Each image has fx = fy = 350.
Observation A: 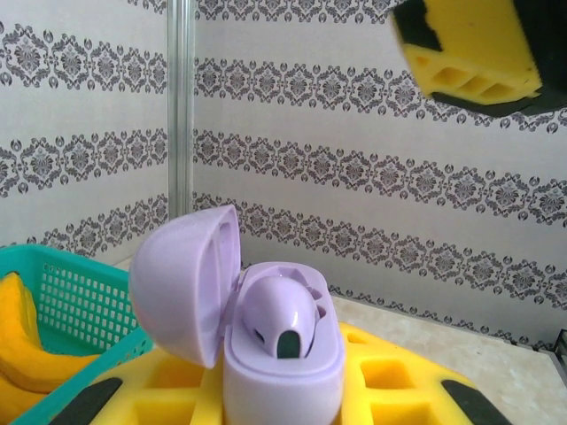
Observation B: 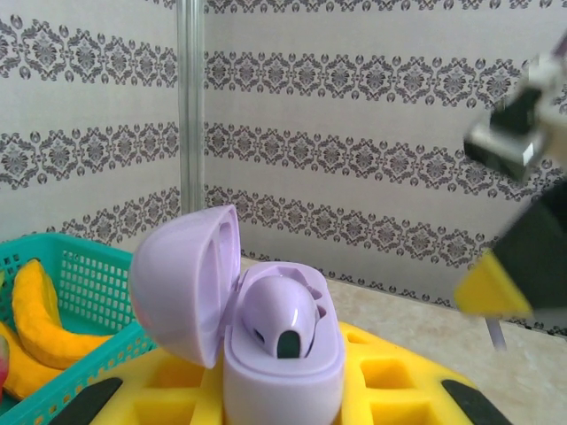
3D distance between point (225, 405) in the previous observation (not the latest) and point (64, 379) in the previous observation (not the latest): 14 inches
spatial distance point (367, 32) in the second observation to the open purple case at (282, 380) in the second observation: 24 inches
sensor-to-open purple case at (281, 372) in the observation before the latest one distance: 2 inches
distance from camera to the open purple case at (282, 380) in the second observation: 2 inches
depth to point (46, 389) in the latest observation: 9 inches
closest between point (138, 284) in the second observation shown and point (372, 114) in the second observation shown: point (138, 284) in the second observation shown
